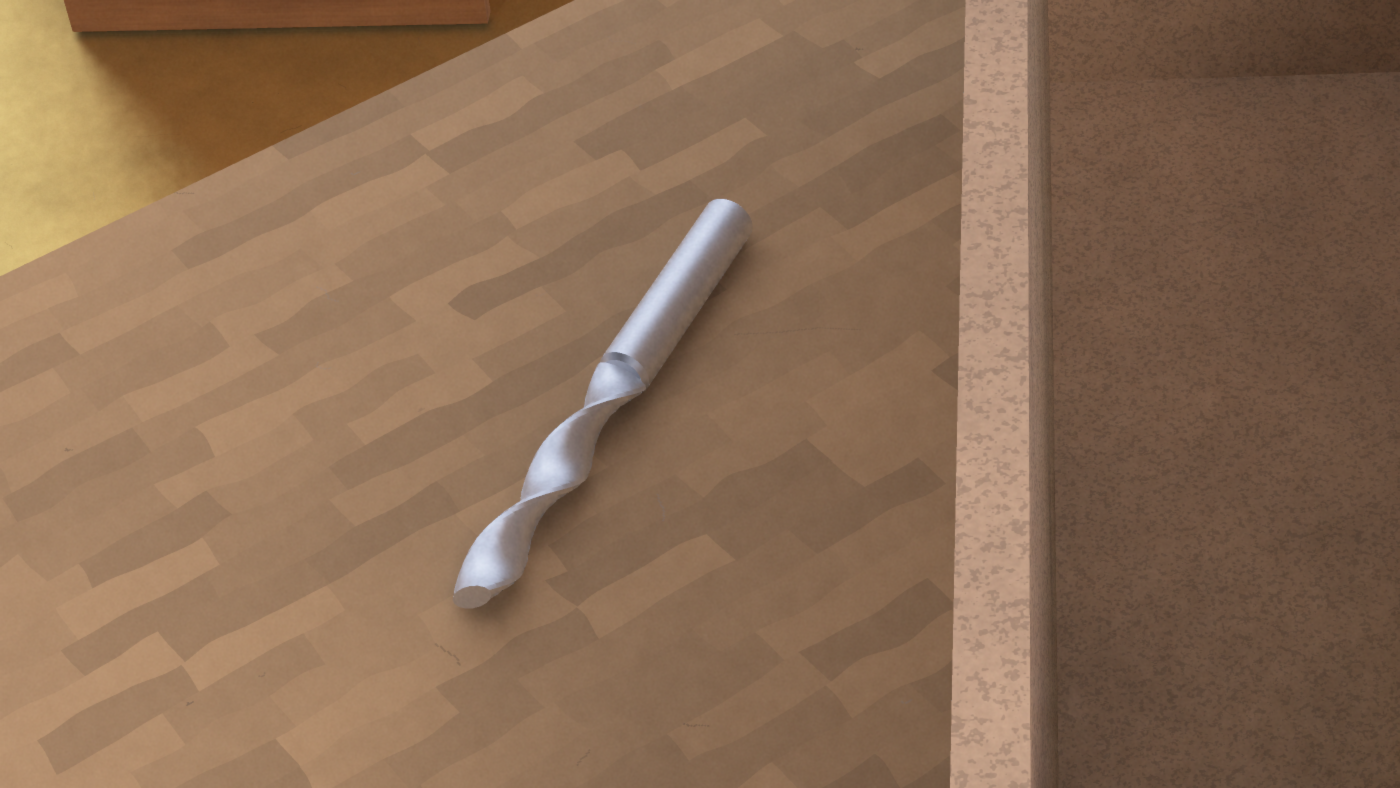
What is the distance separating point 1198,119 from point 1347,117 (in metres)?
0.031

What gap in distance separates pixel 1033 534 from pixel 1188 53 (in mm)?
383

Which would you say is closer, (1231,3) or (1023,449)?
(1023,449)

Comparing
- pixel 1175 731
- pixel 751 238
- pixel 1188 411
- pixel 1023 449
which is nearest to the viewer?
pixel 1023 449

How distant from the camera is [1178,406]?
23.97 inches

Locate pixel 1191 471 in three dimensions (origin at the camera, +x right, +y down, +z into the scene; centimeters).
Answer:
(9.2, 1.5, 59.6)

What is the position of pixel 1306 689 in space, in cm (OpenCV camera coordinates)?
(10.6, 5.2, 55.4)

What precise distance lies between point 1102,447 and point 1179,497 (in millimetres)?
20

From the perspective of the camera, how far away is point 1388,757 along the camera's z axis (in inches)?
21.30

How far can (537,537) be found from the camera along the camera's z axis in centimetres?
60.4

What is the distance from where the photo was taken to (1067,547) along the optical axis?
584 millimetres

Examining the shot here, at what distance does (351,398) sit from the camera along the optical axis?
638 millimetres

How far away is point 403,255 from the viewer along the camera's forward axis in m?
0.669

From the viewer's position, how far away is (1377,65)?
2.219ft

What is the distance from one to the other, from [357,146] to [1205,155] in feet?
0.606

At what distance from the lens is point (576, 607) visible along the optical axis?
589 millimetres

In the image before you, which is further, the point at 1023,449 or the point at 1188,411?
the point at 1188,411

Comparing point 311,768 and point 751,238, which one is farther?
point 751,238

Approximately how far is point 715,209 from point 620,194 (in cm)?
3.2

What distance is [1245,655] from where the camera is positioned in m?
0.561

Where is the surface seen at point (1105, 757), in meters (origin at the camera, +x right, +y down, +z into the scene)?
(0.070, 0.063, 0.547)

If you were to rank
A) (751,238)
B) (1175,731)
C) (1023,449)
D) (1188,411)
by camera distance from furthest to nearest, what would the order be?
(751,238) > (1188,411) > (1175,731) > (1023,449)

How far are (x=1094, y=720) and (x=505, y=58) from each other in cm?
23.9
